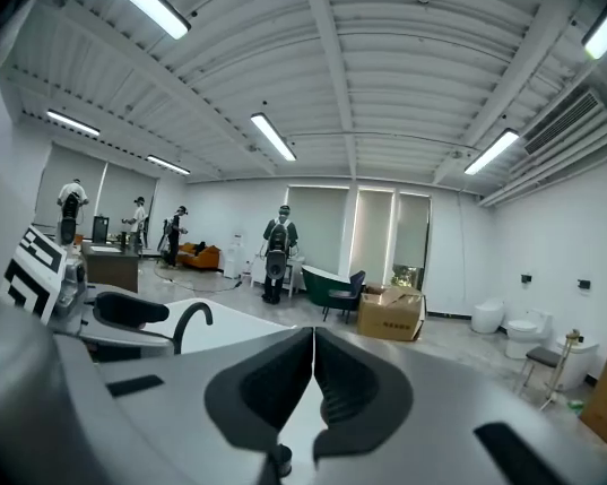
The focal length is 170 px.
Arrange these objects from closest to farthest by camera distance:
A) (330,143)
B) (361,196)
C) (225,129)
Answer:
1. (225,129)
2. (330,143)
3. (361,196)

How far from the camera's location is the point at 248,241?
15.046 feet

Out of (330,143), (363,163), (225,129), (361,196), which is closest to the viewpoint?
(225,129)

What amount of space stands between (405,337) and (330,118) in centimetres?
331.3

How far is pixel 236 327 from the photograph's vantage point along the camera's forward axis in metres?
0.953

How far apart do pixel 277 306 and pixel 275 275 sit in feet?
1.889

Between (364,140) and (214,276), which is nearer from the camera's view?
(364,140)

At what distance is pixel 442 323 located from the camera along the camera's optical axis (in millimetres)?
2503

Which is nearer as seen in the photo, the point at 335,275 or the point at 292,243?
the point at 292,243

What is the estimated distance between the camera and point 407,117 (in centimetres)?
178.6

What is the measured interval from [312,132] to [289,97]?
81.2 centimetres

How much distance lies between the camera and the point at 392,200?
11.786 feet

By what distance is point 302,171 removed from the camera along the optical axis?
3991mm

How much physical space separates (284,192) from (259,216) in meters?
0.930

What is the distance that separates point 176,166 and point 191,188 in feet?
6.841

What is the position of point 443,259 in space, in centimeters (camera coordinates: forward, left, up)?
(306.8, -308.2, -36.6)

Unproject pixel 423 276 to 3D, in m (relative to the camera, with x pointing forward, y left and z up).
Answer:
(3.269, -2.678, -0.758)

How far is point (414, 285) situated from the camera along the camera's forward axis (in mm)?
3406

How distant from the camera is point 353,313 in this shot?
114.97 inches

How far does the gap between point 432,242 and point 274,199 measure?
4.011 m

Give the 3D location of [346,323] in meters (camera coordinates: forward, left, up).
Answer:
(2.460, -0.664, -1.279)

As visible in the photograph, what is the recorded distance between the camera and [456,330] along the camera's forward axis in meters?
2.170
